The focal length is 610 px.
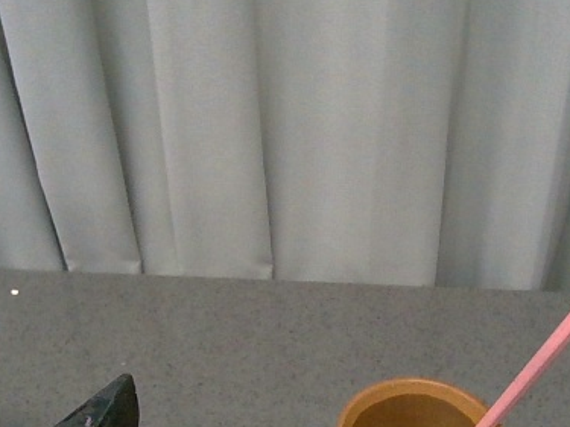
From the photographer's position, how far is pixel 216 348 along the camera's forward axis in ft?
1.77

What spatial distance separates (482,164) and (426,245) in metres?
0.10

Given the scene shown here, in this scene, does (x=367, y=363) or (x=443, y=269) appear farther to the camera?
(x=443, y=269)

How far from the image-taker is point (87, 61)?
55.3 cm

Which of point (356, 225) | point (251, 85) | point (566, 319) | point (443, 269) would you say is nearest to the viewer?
point (566, 319)

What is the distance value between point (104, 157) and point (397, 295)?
1.036 ft

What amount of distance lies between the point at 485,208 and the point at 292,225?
0.652ft

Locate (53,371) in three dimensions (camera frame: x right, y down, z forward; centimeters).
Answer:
(-19.8, 13.6, 52.4)

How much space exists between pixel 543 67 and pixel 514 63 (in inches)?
1.04

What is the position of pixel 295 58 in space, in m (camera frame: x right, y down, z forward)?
(0.010, -0.139, 0.555)

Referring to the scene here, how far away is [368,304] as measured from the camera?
1.926 feet

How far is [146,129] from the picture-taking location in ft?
1.96

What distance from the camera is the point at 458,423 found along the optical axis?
1.010 ft

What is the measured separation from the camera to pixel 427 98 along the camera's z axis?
0.53m

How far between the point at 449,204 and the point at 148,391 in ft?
1.17

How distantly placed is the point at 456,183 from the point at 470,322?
14.9 centimetres

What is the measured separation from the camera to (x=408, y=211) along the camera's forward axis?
583 mm

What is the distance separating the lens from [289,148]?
1.954ft

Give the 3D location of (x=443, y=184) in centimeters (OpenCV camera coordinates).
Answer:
(15.6, -2.8, 59.2)

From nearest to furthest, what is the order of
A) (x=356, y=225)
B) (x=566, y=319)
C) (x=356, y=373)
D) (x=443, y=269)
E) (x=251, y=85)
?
(x=566, y=319), (x=356, y=373), (x=251, y=85), (x=356, y=225), (x=443, y=269)

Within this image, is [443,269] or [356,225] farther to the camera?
[443,269]

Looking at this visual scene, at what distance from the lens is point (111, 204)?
61.9cm

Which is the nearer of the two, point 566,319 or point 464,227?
point 566,319
